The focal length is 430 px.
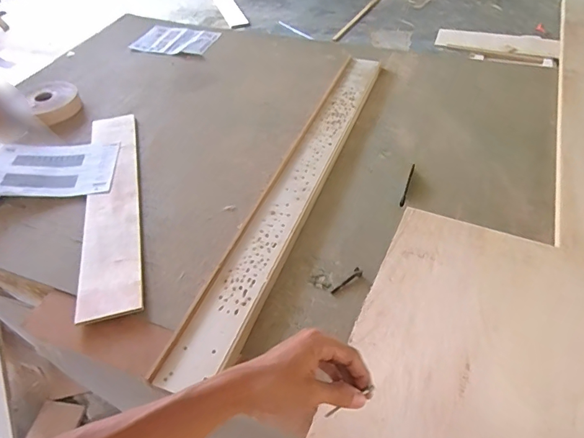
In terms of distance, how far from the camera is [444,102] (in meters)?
1.220

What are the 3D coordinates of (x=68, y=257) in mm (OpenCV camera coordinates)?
(-453, 79, 867)

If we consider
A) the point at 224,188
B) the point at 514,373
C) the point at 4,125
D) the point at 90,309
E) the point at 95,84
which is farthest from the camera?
the point at 95,84

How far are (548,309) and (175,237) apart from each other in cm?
70.4

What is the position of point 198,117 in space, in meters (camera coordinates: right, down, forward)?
(-0.261, -0.281, 1.186)

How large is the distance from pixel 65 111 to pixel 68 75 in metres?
0.187

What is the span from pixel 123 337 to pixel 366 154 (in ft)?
2.246

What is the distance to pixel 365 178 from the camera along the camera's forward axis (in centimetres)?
100.8

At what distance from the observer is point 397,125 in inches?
45.04

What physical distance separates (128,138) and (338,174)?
1.856 feet

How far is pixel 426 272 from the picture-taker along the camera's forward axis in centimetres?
74.3

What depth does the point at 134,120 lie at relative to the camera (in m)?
1.196

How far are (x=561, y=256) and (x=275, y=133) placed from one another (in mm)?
683

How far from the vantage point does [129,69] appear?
55.60 inches

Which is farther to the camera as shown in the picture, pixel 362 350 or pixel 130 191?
pixel 130 191

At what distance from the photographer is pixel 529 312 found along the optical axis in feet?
2.200

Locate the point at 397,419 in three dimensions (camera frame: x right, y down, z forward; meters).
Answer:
(0.142, 0.271, 0.579)

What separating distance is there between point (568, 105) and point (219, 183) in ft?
3.047

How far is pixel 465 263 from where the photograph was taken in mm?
745

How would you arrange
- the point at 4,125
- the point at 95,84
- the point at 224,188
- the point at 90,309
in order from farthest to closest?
1. the point at 95,84
2. the point at 4,125
3. the point at 224,188
4. the point at 90,309

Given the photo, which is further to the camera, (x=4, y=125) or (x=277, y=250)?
(x=4, y=125)

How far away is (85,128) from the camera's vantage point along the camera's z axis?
1.228 m

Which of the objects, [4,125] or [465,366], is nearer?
[465,366]
